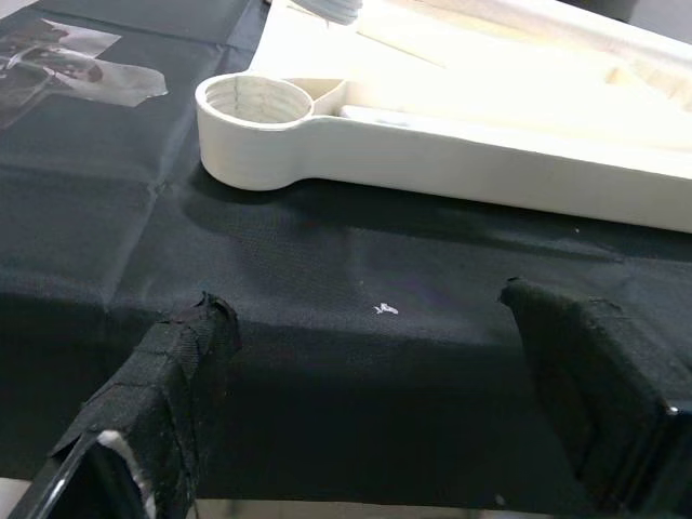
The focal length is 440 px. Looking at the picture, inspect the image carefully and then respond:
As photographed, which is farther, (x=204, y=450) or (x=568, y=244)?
(x=568, y=244)

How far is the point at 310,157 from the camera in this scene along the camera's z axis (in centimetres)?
21.2

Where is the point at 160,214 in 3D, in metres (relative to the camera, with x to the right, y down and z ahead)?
(-0.079, -0.018, 0.180)

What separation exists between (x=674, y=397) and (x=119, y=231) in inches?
6.93

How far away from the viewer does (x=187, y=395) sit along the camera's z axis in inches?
2.95

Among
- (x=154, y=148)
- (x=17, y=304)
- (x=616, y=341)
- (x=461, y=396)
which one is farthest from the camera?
(x=154, y=148)

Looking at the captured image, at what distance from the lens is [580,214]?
0.247m

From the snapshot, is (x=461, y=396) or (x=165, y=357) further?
(x=461, y=396)

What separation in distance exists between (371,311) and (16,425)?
13.9cm

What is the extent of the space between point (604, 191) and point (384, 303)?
0.150 meters

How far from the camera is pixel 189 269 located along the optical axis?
0.527 feet

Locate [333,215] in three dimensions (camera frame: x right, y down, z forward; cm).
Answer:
(-0.9, -2.0, 20.7)

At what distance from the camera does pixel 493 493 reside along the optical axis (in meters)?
0.197

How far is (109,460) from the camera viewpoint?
0.058 meters

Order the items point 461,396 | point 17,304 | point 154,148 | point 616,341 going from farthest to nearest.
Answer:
point 154,148 > point 461,396 > point 17,304 > point 616,341

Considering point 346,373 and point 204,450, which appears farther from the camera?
point 346,373

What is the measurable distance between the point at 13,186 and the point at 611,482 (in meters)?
0.217

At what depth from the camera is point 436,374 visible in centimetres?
16.3

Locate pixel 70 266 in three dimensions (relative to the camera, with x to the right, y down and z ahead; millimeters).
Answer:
(-100, 3, 154)

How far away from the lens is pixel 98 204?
0.586 feet

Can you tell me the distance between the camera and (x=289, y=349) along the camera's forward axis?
0.511 ft

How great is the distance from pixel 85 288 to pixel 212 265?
4.2cm

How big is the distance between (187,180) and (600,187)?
21.1cm
